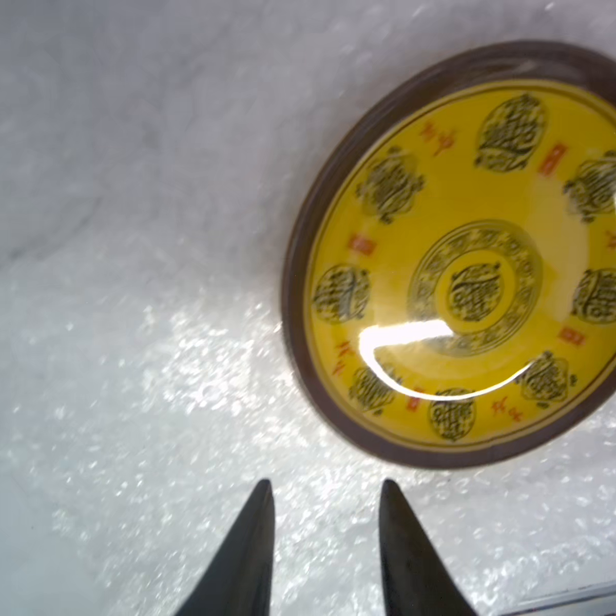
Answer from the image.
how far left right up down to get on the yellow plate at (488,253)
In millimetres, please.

Go 61 millimeters to the right and 43 millimeters up.

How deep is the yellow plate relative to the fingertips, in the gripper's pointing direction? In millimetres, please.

About 67 millimeters, forward only.

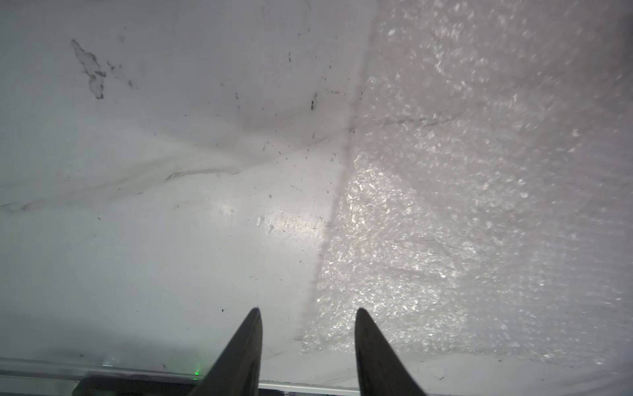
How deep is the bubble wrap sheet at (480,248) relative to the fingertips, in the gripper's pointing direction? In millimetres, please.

About 88 millimeters, forward only.

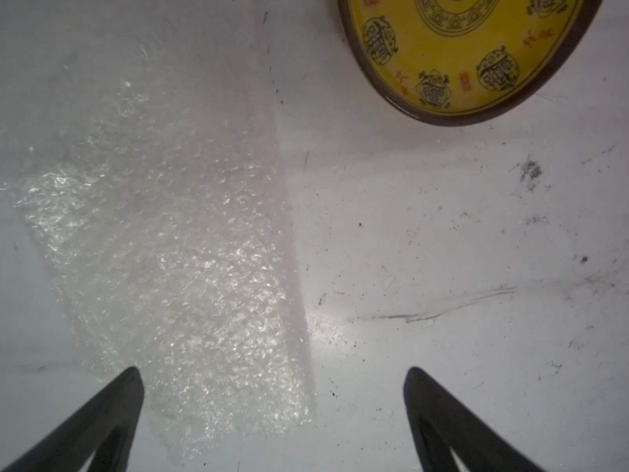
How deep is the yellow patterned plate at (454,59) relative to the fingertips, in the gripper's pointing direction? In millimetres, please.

About 111 millimeters, forward only.

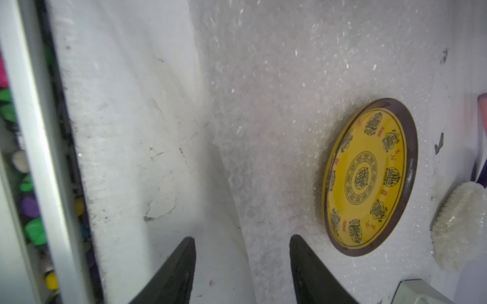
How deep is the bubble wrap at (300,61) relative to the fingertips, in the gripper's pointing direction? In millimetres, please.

About 90 millimeters, forward only.

